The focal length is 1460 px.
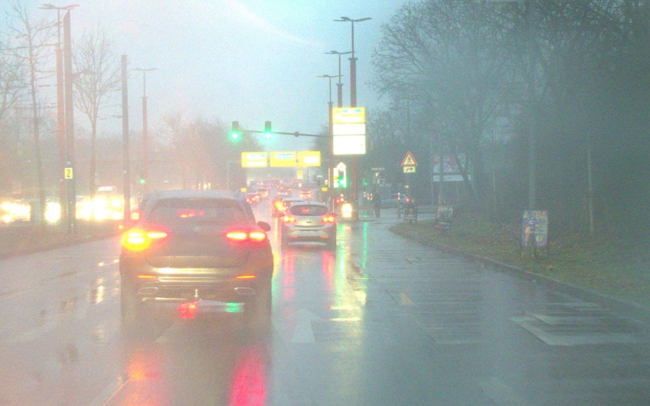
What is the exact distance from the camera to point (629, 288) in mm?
23415

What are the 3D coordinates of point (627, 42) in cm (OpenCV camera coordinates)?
(794, -419, 3841)

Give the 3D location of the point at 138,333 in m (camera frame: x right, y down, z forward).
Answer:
(-2.14, 1.48, 16.71)

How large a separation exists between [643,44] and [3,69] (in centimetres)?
1932

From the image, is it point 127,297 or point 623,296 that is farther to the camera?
point 623,296

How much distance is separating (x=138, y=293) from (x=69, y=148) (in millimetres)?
38773

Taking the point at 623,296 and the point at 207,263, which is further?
the point at 623,296

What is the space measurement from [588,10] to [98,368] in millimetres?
25296

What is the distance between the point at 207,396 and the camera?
16898 millimetres

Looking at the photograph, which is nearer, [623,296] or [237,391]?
[237,391]

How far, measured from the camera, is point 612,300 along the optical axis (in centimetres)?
2143

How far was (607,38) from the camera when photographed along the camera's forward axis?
38.5 metres

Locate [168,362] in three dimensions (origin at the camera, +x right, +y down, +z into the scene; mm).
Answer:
(-1814, 1833, 16856)

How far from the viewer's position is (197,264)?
55.7ft

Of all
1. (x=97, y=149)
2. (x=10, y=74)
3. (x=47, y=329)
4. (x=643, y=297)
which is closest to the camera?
(x=47, y=329)

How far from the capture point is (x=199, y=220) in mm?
16987

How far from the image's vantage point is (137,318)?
16.8 m

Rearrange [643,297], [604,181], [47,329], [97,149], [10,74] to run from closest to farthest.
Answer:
[47,329]
[643,297]
[10,74]
[604,181]
[97,149]

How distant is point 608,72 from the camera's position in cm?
3895

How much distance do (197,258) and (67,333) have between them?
170 centimetres

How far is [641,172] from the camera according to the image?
4585 cm

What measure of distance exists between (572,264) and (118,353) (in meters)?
16.1

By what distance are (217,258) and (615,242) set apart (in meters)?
22.3
